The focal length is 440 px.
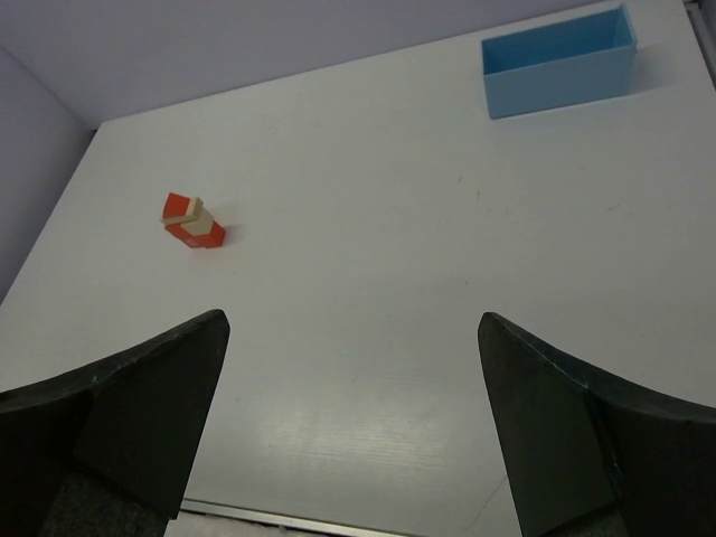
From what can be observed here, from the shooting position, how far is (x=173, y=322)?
60.5cm

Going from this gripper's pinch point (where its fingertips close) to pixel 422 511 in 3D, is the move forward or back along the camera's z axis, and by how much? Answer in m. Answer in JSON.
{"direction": "forward", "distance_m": 0.245}

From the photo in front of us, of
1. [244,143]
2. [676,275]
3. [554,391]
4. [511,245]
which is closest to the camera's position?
[554,391]

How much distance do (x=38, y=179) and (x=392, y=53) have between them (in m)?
0.763

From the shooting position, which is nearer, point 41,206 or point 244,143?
point 244,143

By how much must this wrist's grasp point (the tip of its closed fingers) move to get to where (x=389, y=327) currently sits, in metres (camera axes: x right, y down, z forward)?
(0.030, 0.050, 0.343)

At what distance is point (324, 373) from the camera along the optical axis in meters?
0.492

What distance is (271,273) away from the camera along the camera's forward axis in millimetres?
588

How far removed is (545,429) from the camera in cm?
9.3

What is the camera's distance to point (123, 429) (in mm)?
88

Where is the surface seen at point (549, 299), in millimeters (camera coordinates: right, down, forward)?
(186, 35, 447)

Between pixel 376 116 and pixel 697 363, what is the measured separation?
50.7 cm

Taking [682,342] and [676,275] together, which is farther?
[676,275]

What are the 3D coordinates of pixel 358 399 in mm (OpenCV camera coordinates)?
(-10, 142, 464)

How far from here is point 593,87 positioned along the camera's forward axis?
532mm

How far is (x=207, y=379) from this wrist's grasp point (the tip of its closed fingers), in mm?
48

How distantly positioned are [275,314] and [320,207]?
16.4cm

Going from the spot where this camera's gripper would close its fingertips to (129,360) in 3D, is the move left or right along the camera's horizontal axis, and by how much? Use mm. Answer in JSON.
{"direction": "left", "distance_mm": 47}

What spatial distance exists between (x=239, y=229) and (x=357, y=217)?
187 mm

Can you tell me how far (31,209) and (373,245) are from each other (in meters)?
0.769

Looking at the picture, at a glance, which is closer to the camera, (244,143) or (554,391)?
(554,391)

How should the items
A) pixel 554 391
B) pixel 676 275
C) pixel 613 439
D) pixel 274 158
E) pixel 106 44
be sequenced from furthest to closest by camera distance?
pixel 106 44
pixel 274 158
pixel 676 275
pixel 554 391
pixel 613 439

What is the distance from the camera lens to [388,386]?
0.460 m

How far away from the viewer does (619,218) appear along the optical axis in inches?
18.22

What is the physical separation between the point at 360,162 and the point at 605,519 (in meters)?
0.594

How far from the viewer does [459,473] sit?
399mm

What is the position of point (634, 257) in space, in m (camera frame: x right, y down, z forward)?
(0.269, -0.008, 0.438)
